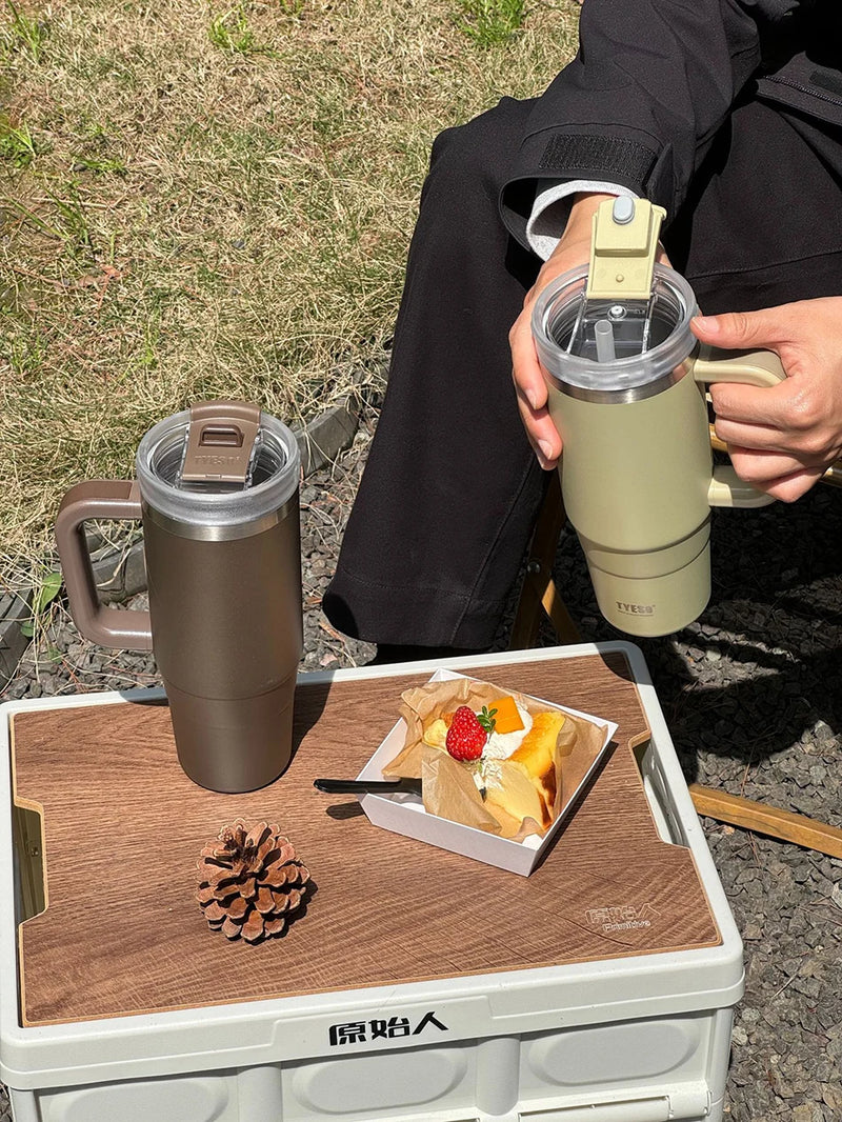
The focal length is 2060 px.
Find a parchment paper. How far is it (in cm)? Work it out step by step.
Location: (459, 779)
Edge pixels: (405, 745), (589, 767)
Span in pixels = √((589 - 405)² + (767 - 745)²) = 185 px
Actual span ≈ 10.8 cm
Distance = focal length · actual span / span in pixels = 2060 · 10.8 / 185 = 120.3 cm
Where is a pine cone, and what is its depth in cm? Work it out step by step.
Location: (249, 882)
Edge pixels: (246, 941), (261, 822)
Span in pixels = √((261 - 246)² + (941 - 822)²) = 120 px
Actual span ≈ 6.5 cm
Distance = focal length · actual span / span in pixels = 2060 · 6.5 / 120 = 111.6 cm
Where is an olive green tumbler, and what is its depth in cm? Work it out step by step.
Location: (640, 443)
Edge pixels: (620, 275), (663, 632)
Span in pixels = √((663 - 620)² + (632 - 275)²) = 360 px
Actual span ≈ 19.2 cm
Distance = focal length · actual span / span in pixels = 2060 · 19.2 / 360 = 109.9 cm
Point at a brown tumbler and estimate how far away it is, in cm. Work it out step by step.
Location: (207, 583)
Edge pixels: (184, 412), (235, 788)
Span in pixels = √((235 - 184)² + (788 - 412)²) = 379 px
Actual span ≈ 20.7 cm
Distance = focal length · actual span / span in pixels = 2060 · 20.7 / 379 = 112.5 cm
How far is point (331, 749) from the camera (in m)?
1.248
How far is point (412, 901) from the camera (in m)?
1.144
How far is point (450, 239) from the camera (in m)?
1.356
